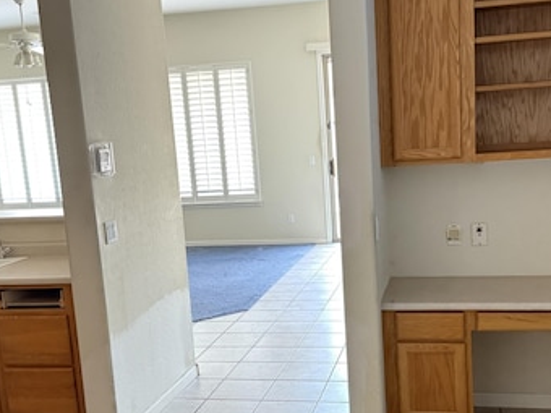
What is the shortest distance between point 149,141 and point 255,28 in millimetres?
5057

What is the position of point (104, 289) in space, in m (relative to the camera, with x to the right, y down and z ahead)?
(-0.82, 0.40, 3.42)

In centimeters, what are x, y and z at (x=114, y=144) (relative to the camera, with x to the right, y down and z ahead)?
(-80, -30, 360)

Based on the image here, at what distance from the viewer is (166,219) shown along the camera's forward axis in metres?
4.19

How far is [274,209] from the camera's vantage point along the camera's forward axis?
8933 millimetres

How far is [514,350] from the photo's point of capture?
3584mm

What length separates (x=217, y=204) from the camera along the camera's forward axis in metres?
9.11

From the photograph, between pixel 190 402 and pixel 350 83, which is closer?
pixel 350 83

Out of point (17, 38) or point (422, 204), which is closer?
point (422, 204)

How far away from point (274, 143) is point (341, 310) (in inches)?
138

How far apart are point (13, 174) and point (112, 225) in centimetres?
696

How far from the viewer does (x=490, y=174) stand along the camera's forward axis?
11.4ft

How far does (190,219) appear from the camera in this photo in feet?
30.3

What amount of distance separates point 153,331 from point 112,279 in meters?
0.55

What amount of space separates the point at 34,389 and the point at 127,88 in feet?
5.32

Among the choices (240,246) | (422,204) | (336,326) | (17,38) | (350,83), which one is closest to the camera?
(350,83)

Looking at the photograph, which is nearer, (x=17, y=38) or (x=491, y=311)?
(x=491, y=311)

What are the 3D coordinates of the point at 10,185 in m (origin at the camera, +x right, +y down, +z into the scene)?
(-3.62, -0.28, 9.92)

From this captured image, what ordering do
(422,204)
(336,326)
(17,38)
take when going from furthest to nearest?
1. (17,38)
2. (336,326)
3. (422,204)

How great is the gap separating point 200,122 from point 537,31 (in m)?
6.14

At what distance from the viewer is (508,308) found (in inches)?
121

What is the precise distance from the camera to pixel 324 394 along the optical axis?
4031mm

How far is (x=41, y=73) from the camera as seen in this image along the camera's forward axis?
9.69 metres
